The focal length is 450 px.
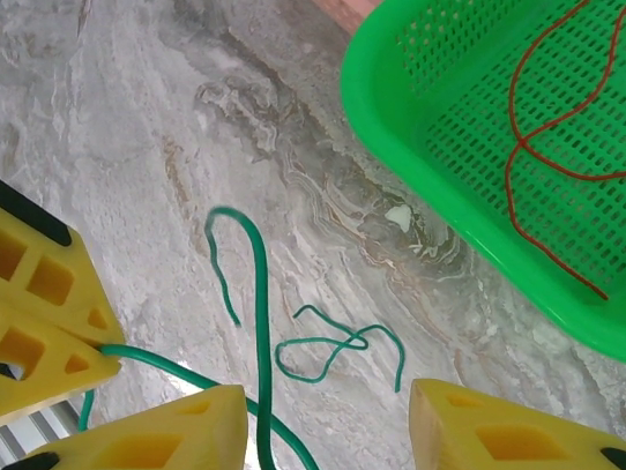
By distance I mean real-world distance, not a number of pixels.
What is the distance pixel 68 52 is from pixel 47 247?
17.67 inches

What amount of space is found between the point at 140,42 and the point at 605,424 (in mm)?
508

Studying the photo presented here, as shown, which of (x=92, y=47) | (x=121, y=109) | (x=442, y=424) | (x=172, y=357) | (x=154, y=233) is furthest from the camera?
(x=92, y=47)

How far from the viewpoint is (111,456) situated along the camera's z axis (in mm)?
68

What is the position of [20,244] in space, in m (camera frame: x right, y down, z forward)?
(-0.073, 0.002, 0.112)

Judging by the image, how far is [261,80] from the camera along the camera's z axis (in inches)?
16.00

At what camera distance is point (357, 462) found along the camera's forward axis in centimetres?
31.2

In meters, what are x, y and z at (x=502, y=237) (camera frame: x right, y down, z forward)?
(0.098, 0.001, 0.231)

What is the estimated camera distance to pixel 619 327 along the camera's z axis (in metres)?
0.21

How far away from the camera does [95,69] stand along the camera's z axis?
0.46m

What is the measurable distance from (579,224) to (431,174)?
135mm

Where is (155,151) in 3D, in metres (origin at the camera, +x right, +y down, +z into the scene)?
(-0.145, -0.077, 0.416)

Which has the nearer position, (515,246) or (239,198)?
(515,246)

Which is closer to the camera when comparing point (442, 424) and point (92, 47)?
point (442, 424)

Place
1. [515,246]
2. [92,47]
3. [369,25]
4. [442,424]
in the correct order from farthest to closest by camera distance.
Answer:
1. [92,47]
2. [369,25]
3. [515,246]
4. [442,424]

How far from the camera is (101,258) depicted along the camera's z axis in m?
0.40

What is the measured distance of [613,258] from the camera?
11.75 inches

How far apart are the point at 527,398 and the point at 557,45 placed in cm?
26.3

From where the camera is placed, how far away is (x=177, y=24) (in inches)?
17.59

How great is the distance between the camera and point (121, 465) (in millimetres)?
71

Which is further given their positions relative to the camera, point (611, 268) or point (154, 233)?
point (154, 233)

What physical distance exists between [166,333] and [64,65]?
0.31 m

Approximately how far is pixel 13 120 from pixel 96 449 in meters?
0.51
